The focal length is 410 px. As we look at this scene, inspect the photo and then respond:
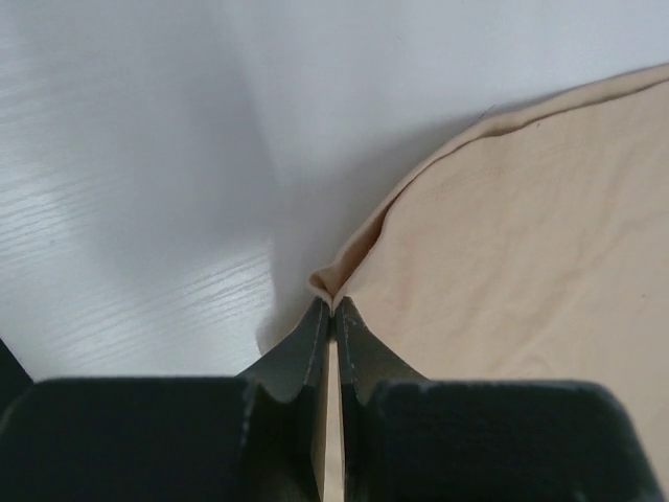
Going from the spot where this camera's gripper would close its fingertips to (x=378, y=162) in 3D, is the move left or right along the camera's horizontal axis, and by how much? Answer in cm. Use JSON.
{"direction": "right", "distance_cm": 2.3}

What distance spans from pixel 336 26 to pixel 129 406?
15.3cm

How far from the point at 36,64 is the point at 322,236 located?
0.367 ft

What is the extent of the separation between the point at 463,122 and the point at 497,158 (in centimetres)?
2.5

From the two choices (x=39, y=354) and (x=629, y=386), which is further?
(x=629, y=386)

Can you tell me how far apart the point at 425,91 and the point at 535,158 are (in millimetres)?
72

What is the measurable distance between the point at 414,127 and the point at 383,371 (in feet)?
0.411

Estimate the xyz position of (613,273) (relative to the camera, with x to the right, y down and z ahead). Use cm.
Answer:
(18.2, 0.7, 25.4)

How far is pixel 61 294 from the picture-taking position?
0.149m

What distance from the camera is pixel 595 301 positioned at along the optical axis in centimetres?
25.7

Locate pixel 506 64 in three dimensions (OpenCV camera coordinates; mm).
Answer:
(80, -88, 180)

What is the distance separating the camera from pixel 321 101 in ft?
0.513

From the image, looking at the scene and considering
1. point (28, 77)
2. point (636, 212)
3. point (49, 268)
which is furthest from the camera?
point (636, 212)

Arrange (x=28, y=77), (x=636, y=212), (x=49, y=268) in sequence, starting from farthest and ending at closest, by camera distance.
(x=636, y=212) → (x=49, y=268) → (x=28, y=77)

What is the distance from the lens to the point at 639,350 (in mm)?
296

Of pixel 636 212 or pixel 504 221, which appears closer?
pixel 504 221

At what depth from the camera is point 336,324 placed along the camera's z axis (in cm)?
12.0

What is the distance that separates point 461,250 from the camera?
0.202m

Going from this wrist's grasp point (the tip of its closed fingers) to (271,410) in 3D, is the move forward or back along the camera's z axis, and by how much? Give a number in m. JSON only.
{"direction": "back", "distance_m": 0.109}

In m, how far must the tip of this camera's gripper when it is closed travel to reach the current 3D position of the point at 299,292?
0.035

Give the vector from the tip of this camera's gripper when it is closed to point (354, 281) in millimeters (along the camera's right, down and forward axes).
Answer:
(14, -8, 33)

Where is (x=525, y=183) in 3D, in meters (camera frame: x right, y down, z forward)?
(0.099, -0.039, 0.203)

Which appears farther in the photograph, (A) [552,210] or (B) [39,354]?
(A) [552,210]

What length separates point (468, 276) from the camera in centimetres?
21.0

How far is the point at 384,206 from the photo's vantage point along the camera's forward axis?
179 mm

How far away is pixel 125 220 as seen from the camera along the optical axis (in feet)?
0.482

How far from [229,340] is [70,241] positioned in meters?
0.073
